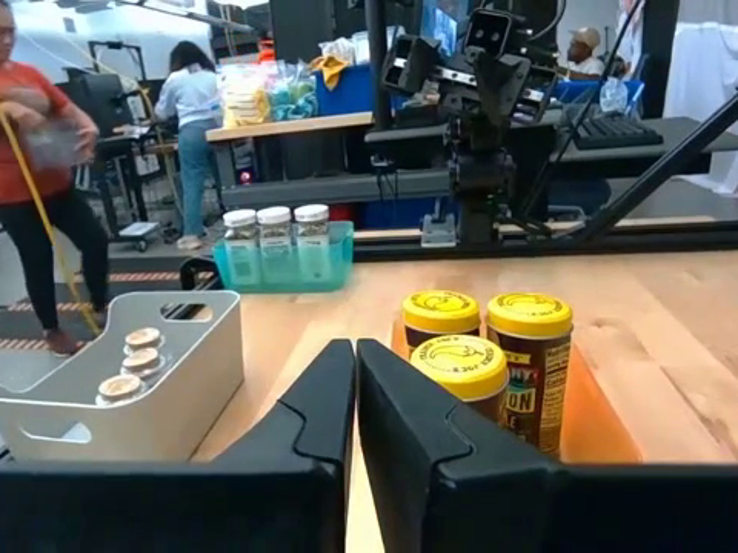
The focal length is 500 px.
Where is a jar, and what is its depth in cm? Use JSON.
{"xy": [460, 360], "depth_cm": 25.4}
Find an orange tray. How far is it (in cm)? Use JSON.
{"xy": [597, 440], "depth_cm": 34.3}
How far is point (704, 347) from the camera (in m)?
0.434
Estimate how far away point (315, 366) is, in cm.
9.0
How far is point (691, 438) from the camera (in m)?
0.332
